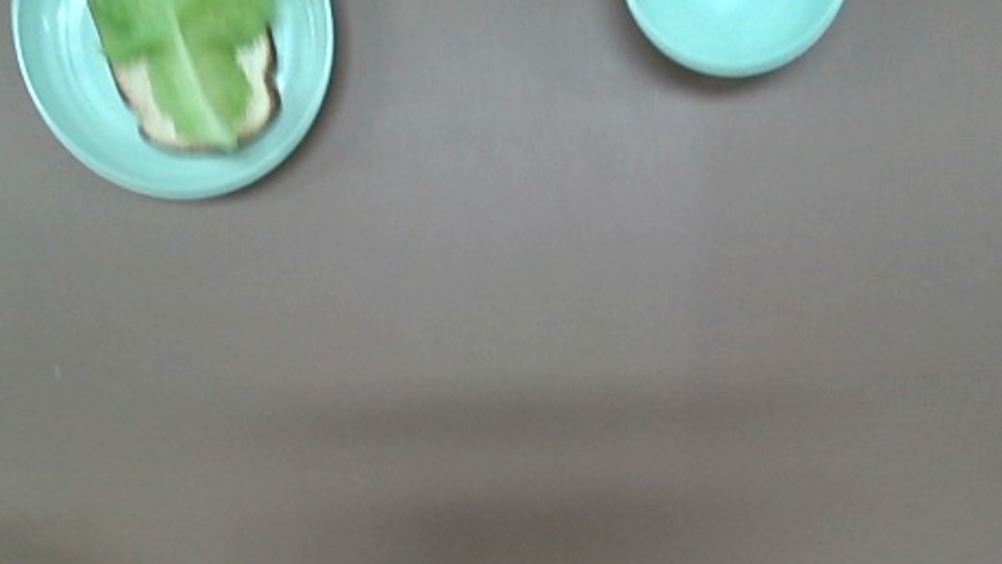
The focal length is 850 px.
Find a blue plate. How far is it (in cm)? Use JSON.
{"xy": [66, 70], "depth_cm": 52.9}
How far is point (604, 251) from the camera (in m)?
0.56
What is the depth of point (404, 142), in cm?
54.9
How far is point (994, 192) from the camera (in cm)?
54.5
